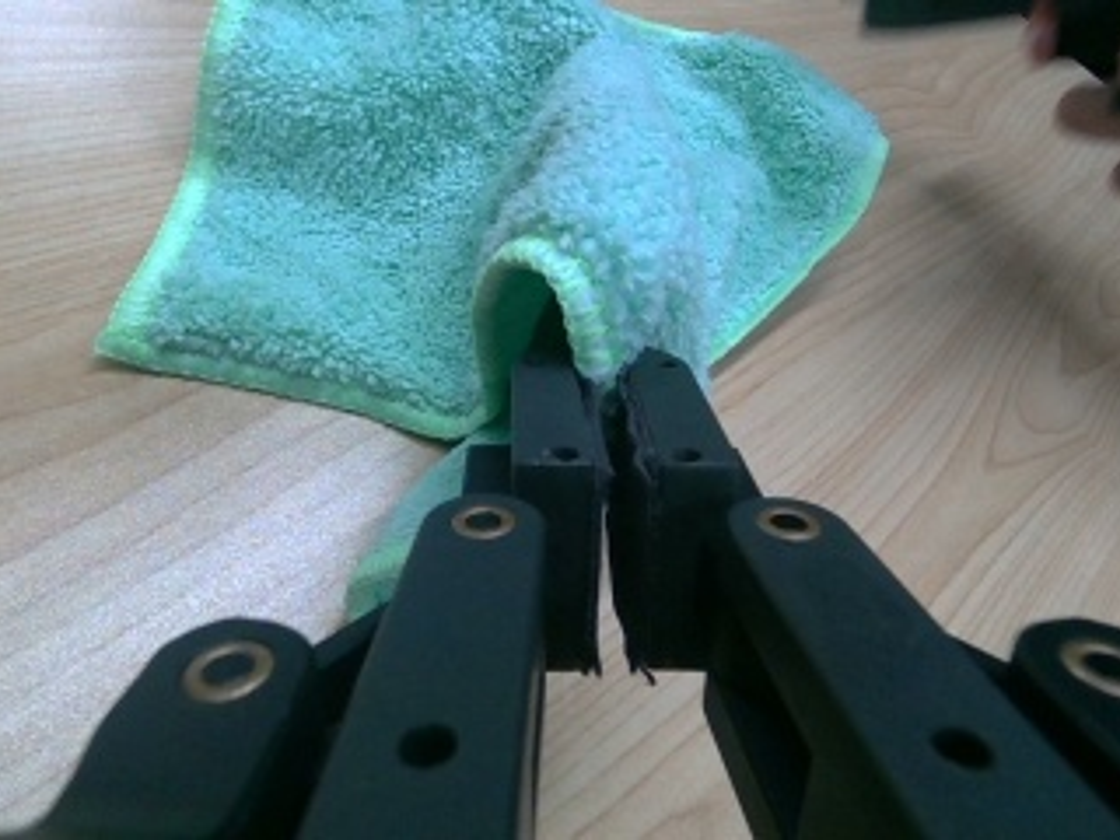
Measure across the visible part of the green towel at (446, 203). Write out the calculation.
Physical size ≈ 15.3 cm
Opposite edges: (192, 143), (791, 285)
Apparent size = √((791 - 192)² + (285 - 143)²) = 616 px
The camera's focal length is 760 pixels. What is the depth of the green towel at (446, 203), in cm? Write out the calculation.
Depth = focal length × physical size / apparent size = 760 × 15.3 / 616 = 18.9 cm
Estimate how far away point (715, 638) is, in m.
0.081
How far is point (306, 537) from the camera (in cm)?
13.8
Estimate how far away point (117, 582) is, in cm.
12.3
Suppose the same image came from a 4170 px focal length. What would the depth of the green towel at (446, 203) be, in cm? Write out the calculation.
Depth = focal length × physical size / apparent size = 4170 × 15.3 / 616 = 103.6 cm
